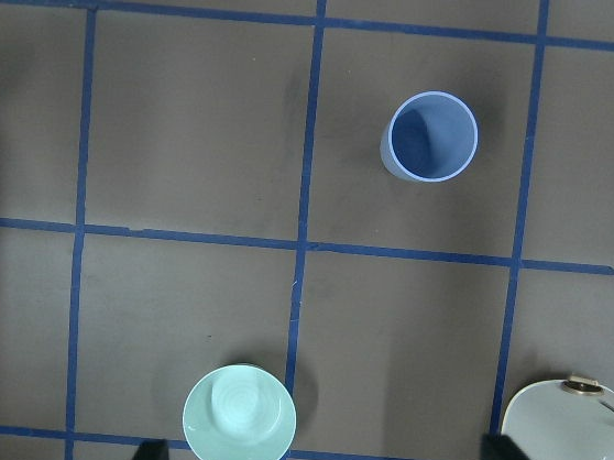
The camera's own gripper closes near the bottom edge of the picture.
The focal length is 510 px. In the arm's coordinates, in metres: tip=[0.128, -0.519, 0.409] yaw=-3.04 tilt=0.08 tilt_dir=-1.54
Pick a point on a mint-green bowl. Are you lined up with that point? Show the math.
Mint-green bowl: pixel (239, 418)
Where the gripper would land: (296, 310)
Offset right in the picture ≈ -0.067 m
Offset up in the picture ≈ -0.122 m
Picture right, in the arm's axes = (cos(yaw), sin(yaw)) = (cos(-3.04), sin(-3.04)) = (-0.995, -0.101)
Picture up, in the arm's axes = (-sin(yaw), cos(yaw)) = (0.101, -0.995)
Move = offset right × picture right + offset up × picture up = -0.067 × (-0.995, -0.101) + (-0.122) × (0.101, -0.995) = (0.054, 0.128) m
Goal = tip + move = (0.128, -0.519) + (0.054, 0.128) = (0.182, -0.391) m
Distance to move = √(0.054² + 0.128²) = 0.139 m
Lined up (within 0.02 m)? 0.139 ≥ 0.02, so no
